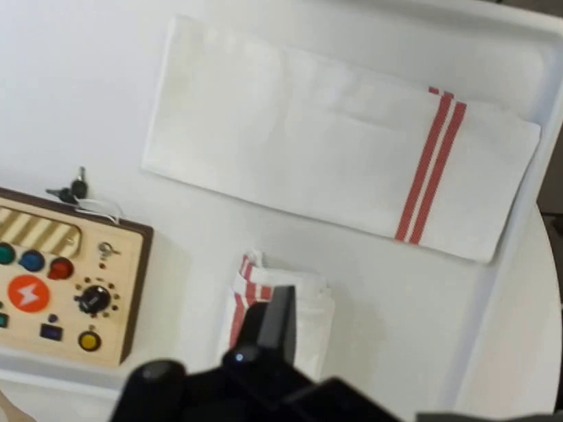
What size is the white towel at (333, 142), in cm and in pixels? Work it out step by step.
Real size ~ 34.8 cm
Edges: (160, 93), (515, 193)
Size in the image = sqrt((515 - 160)**2 + (193 - 93)**2) = 369 px
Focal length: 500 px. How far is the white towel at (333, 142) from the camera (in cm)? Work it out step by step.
Distance = focal length * real size / size in the image = 500 * 34.8 / 369 = 47.2 cm
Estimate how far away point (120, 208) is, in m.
0.493
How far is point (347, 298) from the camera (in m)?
0.516
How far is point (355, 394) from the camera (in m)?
0.094
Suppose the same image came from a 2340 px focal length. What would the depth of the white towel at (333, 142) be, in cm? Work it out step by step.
Distance = focal length * real size / size in the image = 2340 * 34.8 / 369 = 220.7 cm
